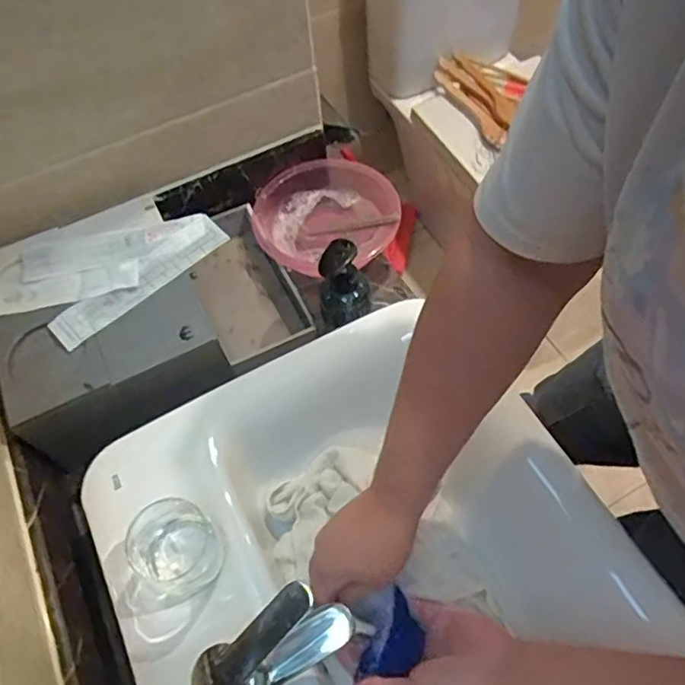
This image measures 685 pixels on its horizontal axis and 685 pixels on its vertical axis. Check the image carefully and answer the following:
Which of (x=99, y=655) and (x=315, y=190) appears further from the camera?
(x=315, y=190)

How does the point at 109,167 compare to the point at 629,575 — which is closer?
the point at 629,575

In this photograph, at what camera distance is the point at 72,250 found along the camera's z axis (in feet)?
2.346

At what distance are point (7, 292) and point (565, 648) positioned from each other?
0.676m

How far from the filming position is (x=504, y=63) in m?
1.540

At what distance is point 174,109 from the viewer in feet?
2.431

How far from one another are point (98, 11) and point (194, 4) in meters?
0.106

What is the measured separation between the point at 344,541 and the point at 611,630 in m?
0.266

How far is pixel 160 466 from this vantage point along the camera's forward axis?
2.010 ft

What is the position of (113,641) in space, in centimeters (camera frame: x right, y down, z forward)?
(-23.1, 30.2, 59.1)

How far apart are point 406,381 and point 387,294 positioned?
1.248 ft

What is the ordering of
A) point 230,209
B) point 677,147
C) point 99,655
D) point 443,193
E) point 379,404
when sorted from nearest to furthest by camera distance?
point 677,147 < point 99,655 < point 379,404 < point 230,209 < point 443,193

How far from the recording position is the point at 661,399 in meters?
0.290

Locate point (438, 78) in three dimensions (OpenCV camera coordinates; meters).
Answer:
(0.233, -0.641, 1.422)

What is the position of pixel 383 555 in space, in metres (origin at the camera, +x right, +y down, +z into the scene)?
(0.034, 0.175, 0.481)

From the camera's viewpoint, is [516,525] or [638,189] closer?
[638,189]

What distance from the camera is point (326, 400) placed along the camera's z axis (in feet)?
2.217

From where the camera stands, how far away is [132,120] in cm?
72.1

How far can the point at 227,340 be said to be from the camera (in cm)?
80.8

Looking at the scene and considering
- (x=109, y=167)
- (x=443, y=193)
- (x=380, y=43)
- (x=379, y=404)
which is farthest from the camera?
(x=443, y=193)

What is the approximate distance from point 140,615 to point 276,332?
15.46 inches

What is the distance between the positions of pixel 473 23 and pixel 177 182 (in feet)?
3.331

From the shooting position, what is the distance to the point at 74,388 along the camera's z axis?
0.612 metres
